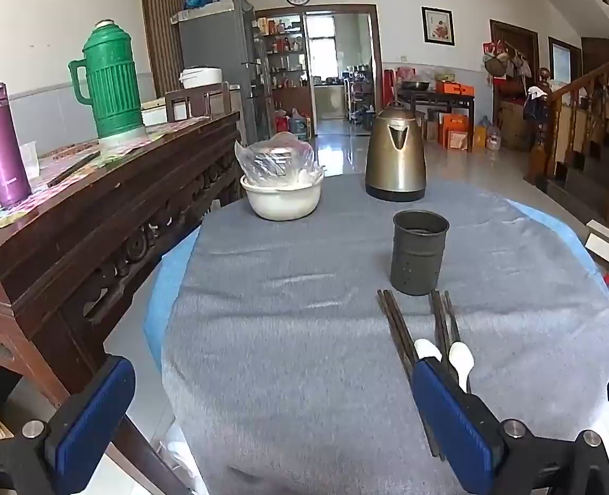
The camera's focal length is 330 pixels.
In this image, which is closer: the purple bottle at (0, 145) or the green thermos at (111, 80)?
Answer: The purple bottle
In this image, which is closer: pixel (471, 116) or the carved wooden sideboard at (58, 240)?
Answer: The carved wooden sideboard at (58, 240)
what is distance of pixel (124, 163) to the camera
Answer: 40.9 cm
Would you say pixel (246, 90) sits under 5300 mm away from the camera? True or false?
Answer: True
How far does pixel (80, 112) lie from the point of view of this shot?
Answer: 141.5 cm
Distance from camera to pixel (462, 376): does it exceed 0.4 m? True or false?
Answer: False
